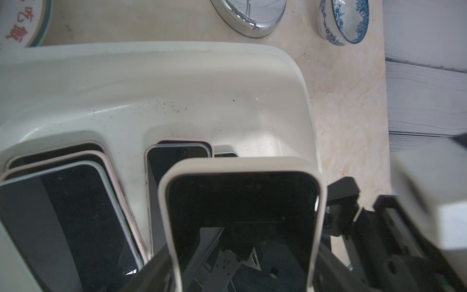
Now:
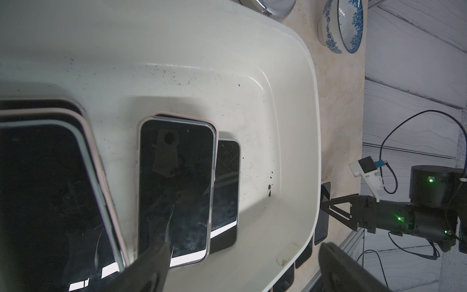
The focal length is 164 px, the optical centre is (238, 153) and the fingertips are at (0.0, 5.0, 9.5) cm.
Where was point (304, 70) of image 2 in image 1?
[291, 78]
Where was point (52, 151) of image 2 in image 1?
[83, 184]
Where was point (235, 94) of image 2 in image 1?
[231, 109]
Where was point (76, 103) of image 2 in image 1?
[99, 143]
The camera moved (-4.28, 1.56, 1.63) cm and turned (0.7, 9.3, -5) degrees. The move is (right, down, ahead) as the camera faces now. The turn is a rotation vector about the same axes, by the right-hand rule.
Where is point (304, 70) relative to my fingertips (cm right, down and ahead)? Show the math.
In image 1: (291, 78)
Lens distortion: small
Without the rotation = (291, 78) rotated by (-0.7, -9.3, 5) degrees = (269, 87)
Parallax in x = 269 − 304 = -35 px
Pixels from centre = 269 − 238 = 31 px
Depth = (focal length × move right − pixels from centre × move ahead) ÷ parallax = (164 × (-4.28) − 31 × 1.63) ÷ (-35) = (-701.92 − 50.53) ÷ (-35) = -752.45 ÷ (-35) = 21.5 cm
Right of the camera ≈ 8.7 cm
Down from the camera ≈ -10.3 cm
Offset = (right, down, depth) − fingertips = (8.7, -10.3, 21.5) − (0.0, 5.0, 9.5) = (8.7, -15.3, 12.0) cm
Between the fingers? no
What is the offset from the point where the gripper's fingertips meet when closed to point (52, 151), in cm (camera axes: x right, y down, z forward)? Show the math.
In image 1: (83, 184)
Lens distortion: small
Without the rotation = (83, 184) rotated by (-0.7, -9.3, 5) degrees = (20, 175)
Parallax in x = 20 − 52 = -32 px
Pixels from centre = 20 − 238 = -218 px
Depth = (focal length × move right − pixels from centre × move ahead) ÷ parallax = (164 × (-4.28) − (-218) × 1.63) ÷ (-32) = (-701.92 − (-355.34)) ÷ (-32) = -346.58 ÷ (-32) = 10.8 cm
Right of the camera ≈ -12.4 cm
Down from the camera ≈ -0.1 cm
Offset = (right, down, depth) − fingertips = (-12.4, -0.1, 10.8) − (0.0, 5.0, 9.5) = (-12.4, -5.1, 1.3) cm
Between the fingers? no
